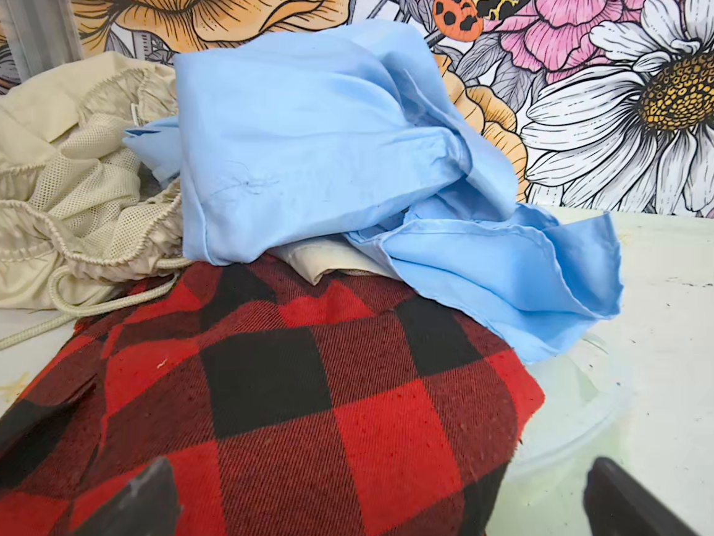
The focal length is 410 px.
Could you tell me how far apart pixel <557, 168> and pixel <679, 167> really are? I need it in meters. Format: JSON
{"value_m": 0.152}
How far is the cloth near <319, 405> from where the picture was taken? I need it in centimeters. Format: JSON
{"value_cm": 14.4}
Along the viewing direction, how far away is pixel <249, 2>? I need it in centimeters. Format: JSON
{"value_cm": 38.4}
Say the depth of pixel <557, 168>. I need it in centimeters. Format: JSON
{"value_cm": 47.1}
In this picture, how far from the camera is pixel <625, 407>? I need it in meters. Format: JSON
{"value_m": 0.265}
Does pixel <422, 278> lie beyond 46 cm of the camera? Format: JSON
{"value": false}
